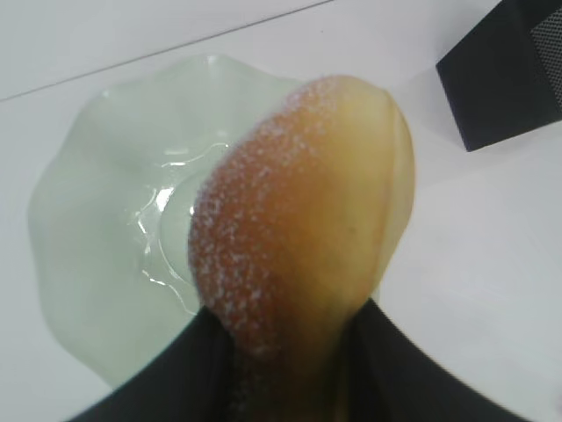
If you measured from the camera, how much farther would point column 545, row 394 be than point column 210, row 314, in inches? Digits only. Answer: 8.5
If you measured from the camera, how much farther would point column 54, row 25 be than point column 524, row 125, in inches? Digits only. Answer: 3.1
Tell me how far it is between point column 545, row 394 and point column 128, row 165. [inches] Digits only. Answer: 13.3
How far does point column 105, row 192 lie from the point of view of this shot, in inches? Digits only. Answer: 11.6
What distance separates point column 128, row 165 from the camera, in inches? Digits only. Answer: 11.8
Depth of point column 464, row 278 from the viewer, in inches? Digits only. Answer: 12.5
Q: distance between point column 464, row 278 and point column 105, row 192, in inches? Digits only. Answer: 10.3
